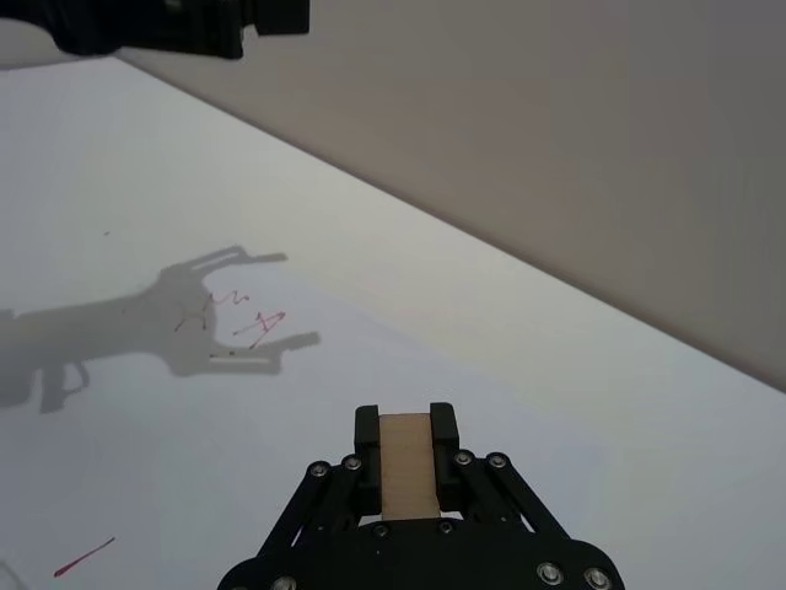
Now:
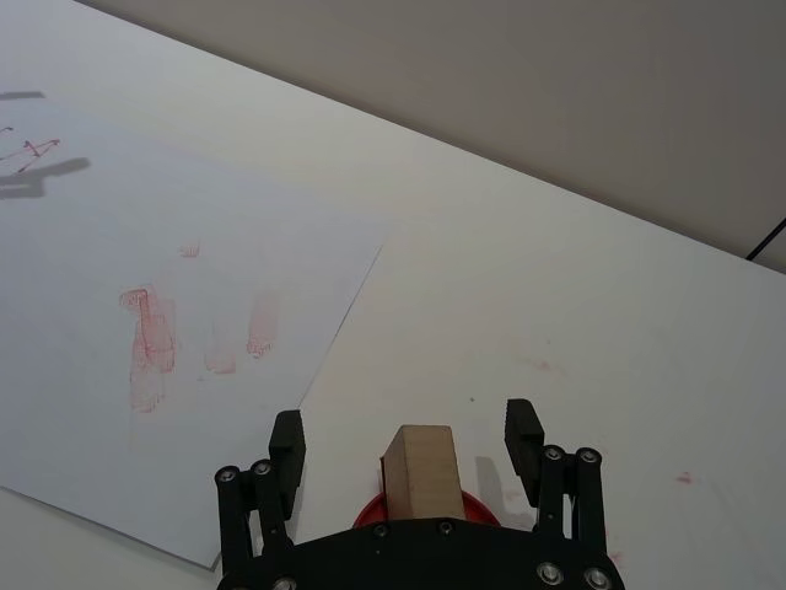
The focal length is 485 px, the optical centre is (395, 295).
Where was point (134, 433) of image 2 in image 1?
out of view
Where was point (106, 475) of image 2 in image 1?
out of view
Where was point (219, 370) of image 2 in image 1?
out of view
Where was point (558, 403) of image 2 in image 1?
out of view
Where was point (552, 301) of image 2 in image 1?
out of view
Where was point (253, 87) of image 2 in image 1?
[458, 262]
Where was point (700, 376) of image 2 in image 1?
out of view
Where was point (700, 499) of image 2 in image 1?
out of view
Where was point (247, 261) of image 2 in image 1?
hidden
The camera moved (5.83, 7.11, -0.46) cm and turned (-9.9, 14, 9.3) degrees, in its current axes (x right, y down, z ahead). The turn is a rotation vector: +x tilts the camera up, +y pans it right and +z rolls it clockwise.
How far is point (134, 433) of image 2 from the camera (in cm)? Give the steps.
Same point in image 1: out of view, so can't triangulate
Estimated depth ≈ 20.0 cm
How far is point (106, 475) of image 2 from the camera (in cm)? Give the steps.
Same point in image 1: out of view, so can't triangulate
Estimated depth ≈ 18.8 cm
